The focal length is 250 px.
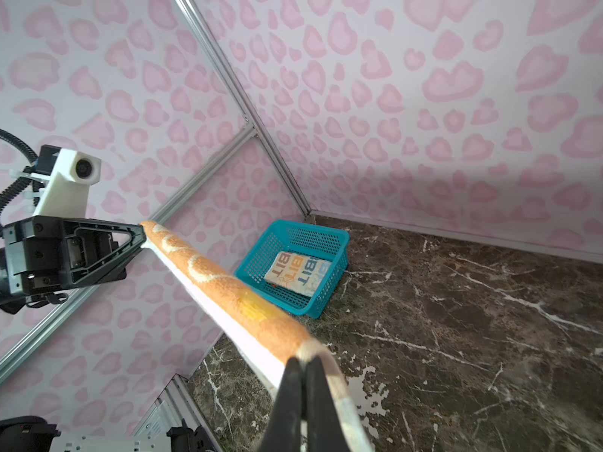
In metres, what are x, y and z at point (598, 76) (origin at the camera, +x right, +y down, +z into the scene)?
(0.421, -0.199, 0.357)

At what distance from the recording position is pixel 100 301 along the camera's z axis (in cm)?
66.9

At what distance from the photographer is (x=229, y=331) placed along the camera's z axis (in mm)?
117

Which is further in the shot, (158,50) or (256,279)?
(256,279)

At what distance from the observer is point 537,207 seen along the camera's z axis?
20.79 inches

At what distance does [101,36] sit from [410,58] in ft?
2.298

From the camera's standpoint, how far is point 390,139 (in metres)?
0.630

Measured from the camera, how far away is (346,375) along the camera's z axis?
57.9 centimetres

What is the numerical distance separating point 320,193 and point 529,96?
2.116ft

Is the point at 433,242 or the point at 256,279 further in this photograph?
the point at 256,279

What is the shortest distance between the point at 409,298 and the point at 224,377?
55.6 cm

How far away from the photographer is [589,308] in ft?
1.496

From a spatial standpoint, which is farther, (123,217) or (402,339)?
(123,217)

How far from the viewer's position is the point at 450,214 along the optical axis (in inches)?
26.54

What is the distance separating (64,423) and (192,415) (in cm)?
31.2

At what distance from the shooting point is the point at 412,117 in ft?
1.827

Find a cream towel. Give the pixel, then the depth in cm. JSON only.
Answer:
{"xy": [300, 272], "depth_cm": 82.7}

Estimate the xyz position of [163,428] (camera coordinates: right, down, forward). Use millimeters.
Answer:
(-391, 537, 716)
